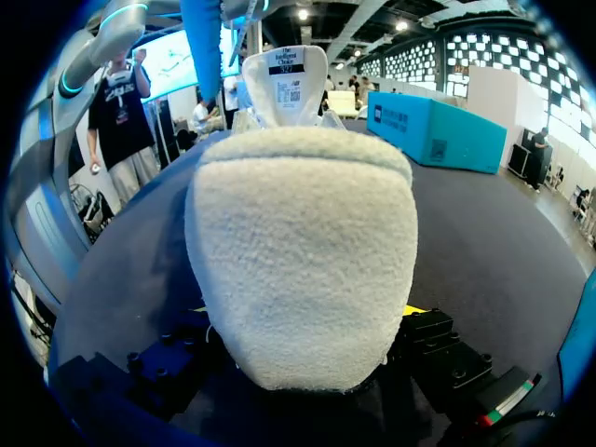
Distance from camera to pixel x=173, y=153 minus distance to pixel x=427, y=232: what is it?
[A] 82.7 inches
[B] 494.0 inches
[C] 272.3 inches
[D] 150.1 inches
[A] 82.7 inches
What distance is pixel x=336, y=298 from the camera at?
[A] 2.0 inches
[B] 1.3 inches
[A] 2.0 inches
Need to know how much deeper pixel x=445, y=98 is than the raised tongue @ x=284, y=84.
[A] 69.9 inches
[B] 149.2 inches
[B] 149.2 inches
